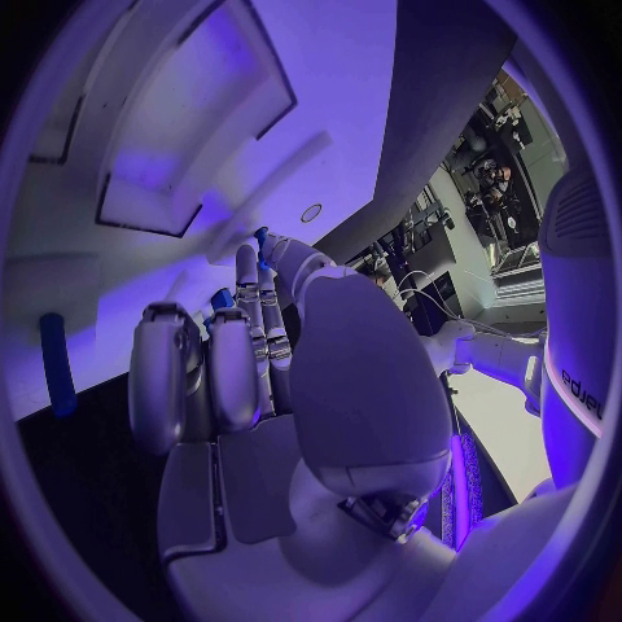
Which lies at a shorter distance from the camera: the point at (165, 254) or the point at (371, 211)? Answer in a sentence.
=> The point at (165, 254) is nearer the lens.
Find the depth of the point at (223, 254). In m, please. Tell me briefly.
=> 0.129 meters, roughly.
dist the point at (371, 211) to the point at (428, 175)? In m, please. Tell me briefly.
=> Estimated: 0.150 meters.
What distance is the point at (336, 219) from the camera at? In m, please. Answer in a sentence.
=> I'd estimate 0.224 meters.
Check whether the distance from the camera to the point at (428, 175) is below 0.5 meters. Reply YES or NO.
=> YES
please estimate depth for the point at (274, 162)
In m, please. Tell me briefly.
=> Maybe 0.088 meters.
